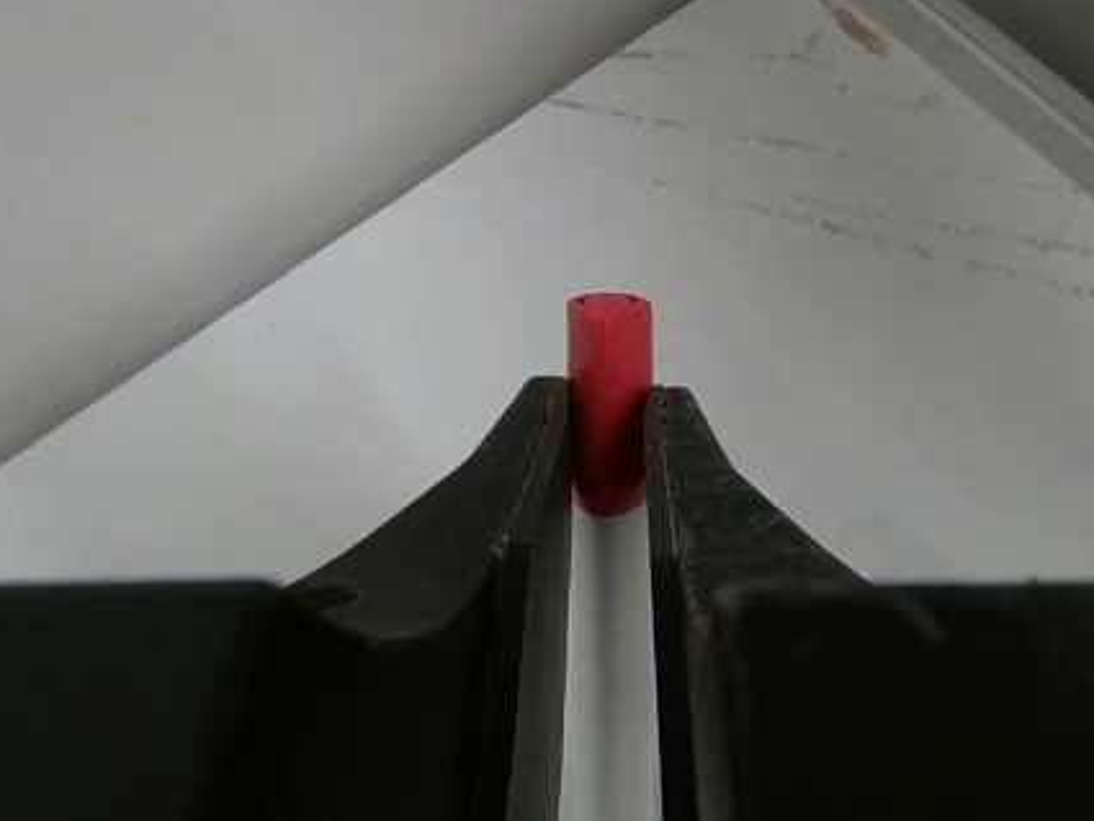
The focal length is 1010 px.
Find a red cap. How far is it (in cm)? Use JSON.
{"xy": [608, 325], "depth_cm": 13.6}
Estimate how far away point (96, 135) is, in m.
0.30
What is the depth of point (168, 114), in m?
0.32
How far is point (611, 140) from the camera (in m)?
0.40
